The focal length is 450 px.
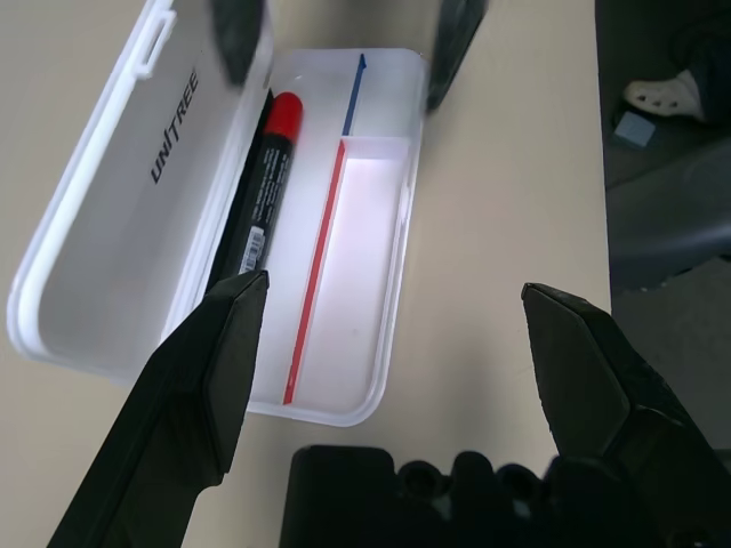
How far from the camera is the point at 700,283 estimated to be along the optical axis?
2.950 ft

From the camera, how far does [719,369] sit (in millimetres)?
834

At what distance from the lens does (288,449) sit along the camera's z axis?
182 mm

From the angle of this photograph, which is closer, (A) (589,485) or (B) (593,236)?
(A) (589,485)

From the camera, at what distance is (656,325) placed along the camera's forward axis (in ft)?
2.889

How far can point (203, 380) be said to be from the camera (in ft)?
0.262

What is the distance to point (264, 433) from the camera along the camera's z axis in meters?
0.185

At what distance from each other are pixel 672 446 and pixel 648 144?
4.095 ft

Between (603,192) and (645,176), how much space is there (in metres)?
0.231

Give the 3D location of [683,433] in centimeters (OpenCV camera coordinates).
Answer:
(4.9, 2.4, 6.9)

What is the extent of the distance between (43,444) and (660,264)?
1.444ft

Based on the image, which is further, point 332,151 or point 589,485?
point 332,151

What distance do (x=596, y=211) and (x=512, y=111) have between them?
71 mm

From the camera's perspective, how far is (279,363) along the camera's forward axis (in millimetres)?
196

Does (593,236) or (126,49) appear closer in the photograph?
(126,49)

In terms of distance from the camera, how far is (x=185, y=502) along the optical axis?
3.24 inches

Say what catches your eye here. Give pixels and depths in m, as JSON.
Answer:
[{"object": "white pencil case", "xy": [377, 376], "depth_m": 0.187}, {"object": "red marker", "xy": [266, 171], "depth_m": 0.224}]

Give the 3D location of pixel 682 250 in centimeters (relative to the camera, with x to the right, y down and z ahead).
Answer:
(25.4, -2.0, 35.9)
